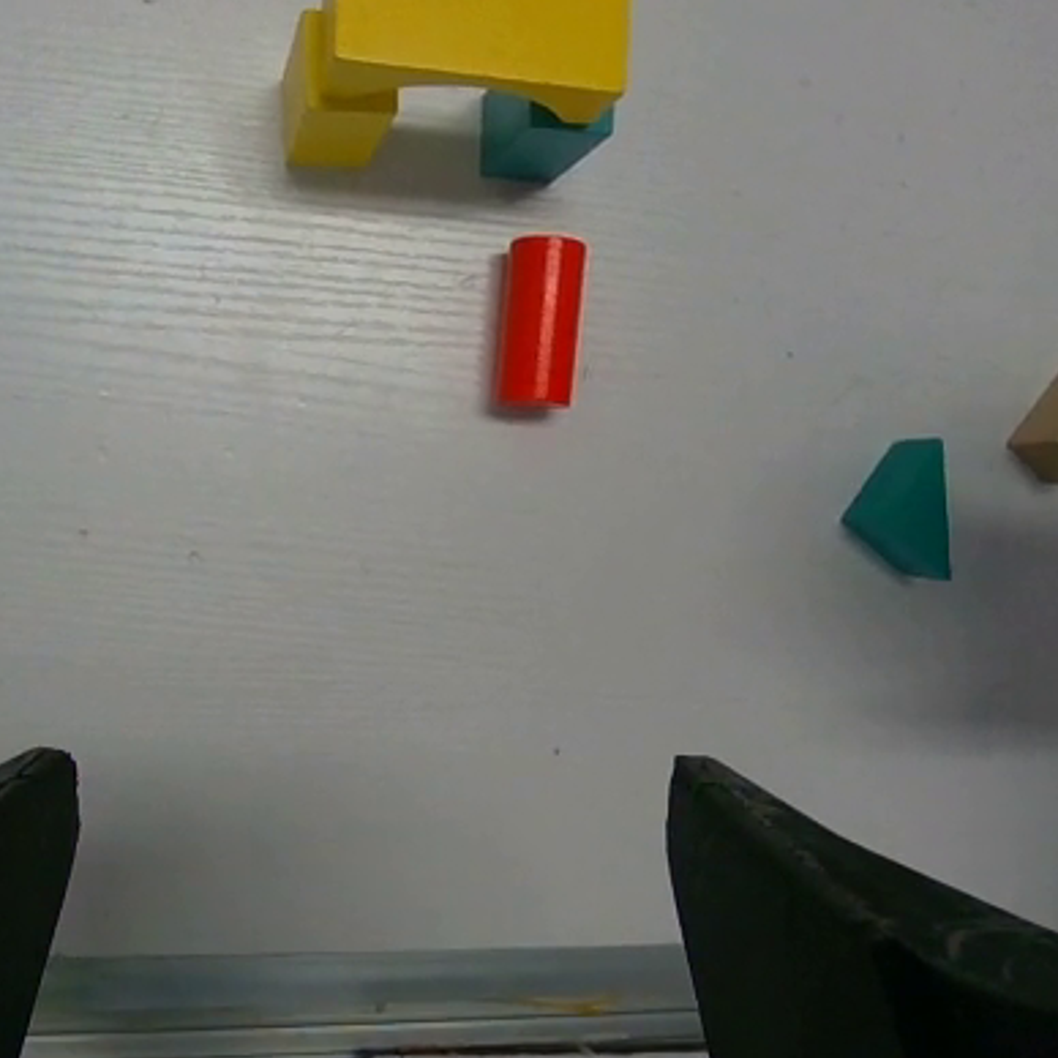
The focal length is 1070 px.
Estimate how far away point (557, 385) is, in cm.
33.4
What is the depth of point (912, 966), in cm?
7.6
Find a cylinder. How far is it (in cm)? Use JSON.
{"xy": [543, 276], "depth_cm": 32.6}
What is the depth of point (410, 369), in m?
0.342
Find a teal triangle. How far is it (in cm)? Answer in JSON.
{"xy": [895, 511], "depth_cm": 36.4}
